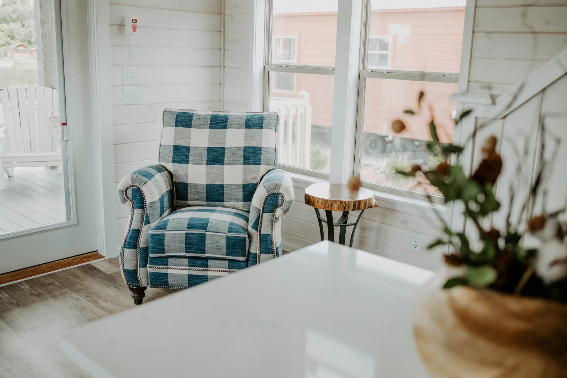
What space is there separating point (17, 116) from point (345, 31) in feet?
6.72

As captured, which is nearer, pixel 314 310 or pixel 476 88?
pixel 314 310

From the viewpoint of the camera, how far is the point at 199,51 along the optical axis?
148 inches

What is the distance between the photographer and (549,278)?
69 cm

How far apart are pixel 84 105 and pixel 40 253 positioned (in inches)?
38.4

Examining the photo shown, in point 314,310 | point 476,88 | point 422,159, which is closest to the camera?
point 314,310

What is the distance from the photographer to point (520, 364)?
71cm

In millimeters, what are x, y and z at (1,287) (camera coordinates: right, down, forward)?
(-1644, 575, 2904)

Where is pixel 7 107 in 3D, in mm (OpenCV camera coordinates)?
(-1632, -483, 2945)

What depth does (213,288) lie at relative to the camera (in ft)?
4.08

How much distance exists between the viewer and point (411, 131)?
2963 mm

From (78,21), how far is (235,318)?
2.67 m

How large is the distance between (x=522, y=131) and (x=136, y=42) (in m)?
2.48

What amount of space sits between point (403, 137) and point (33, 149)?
227cm

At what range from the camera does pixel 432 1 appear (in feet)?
9.10

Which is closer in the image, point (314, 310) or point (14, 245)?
point (314, 310)

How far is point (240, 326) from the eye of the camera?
106 centimetres

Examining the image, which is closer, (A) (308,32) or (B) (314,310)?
(B) (314,310)

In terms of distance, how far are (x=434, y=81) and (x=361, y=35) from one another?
1.91 feet

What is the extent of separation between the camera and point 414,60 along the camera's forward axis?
9.49 ft

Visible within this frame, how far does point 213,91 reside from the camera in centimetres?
395

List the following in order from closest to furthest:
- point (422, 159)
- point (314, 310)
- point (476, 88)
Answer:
point (314, 310), point (476, 88), point (422, 159)

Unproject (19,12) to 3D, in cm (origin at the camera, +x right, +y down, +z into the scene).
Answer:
(-154, -103, 291)
